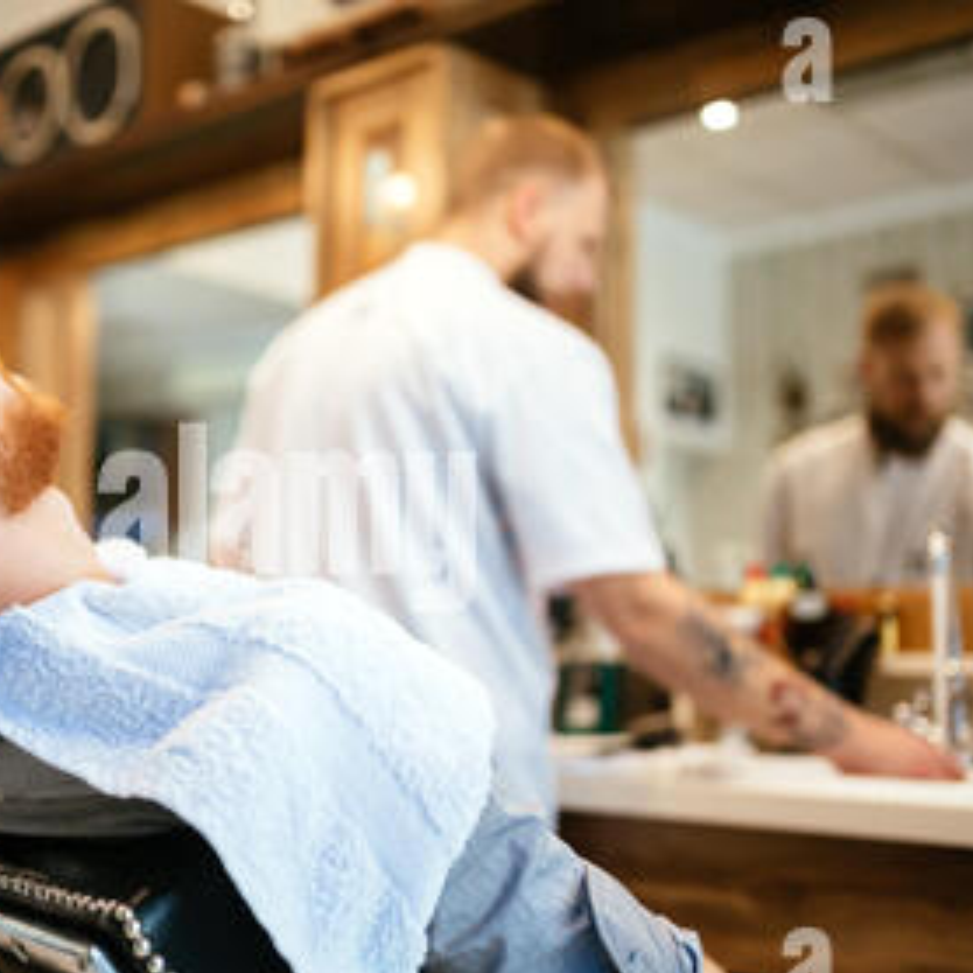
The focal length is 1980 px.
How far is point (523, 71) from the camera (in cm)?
318.1
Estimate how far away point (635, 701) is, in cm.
292.5
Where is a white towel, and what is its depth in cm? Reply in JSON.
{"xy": [257, 747], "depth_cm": 142.9}
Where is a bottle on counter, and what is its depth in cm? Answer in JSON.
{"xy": [589, 677], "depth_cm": 291.2}
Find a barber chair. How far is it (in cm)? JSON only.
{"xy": [33, 890], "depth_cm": 143.8}
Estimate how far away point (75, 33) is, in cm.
397.0
